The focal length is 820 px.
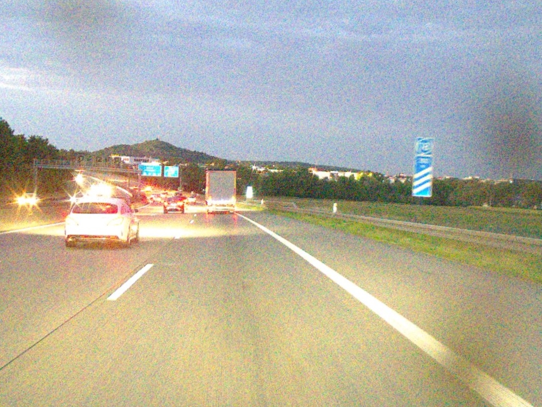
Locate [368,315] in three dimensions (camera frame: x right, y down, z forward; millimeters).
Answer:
(1298, 1415, 10852)

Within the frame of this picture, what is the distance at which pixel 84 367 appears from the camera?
732 centimetres

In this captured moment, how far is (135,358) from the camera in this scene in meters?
7.75

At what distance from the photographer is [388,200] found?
3199 cm

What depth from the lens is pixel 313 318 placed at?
10553mm

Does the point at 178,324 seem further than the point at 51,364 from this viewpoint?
Yes

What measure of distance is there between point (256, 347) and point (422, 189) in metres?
24.2

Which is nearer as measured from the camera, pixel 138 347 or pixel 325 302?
pixel 138 347

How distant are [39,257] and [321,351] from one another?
45.5 feet

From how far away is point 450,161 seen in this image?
103 ft

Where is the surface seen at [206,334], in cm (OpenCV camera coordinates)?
(-73, 141, 920)

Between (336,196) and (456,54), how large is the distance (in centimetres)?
1693

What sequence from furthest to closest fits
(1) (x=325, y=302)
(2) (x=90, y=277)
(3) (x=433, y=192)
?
(3) (x=433, y=192), (2) (x=90, y=277), (1) (x=325, y=302)

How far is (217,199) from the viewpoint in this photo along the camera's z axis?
240 ft

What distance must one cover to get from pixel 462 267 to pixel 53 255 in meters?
10.3

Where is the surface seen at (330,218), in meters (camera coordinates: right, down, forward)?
(3.47, 0.85, 47.81)

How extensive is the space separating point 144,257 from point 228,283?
6.67 meters

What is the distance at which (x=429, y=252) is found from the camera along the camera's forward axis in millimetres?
23620

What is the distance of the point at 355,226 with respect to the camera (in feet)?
119

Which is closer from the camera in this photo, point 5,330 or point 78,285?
point 5,330

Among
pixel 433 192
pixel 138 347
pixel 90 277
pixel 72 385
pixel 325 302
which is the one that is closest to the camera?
pixel 72 385

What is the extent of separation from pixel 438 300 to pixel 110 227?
11.5 m

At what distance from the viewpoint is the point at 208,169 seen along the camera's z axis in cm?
7292
